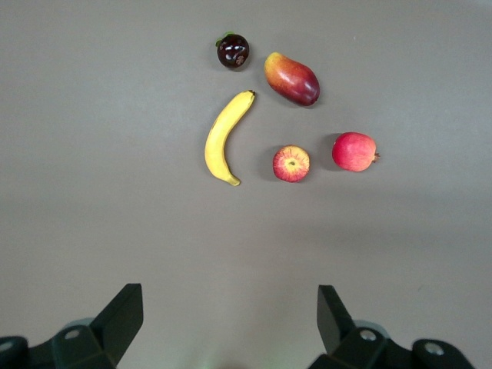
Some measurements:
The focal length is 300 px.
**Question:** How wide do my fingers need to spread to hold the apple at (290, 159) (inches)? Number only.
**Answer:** 2.6

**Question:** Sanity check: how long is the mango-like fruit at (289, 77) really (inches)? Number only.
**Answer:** 4.5

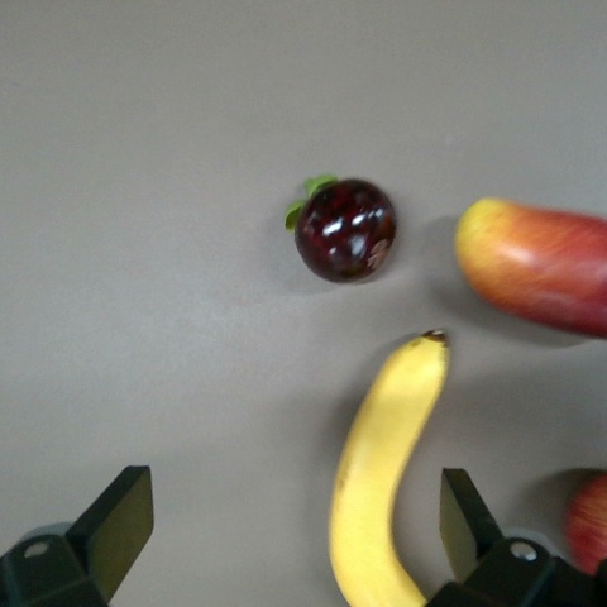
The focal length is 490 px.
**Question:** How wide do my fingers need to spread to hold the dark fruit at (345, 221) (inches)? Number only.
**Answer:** 2.3

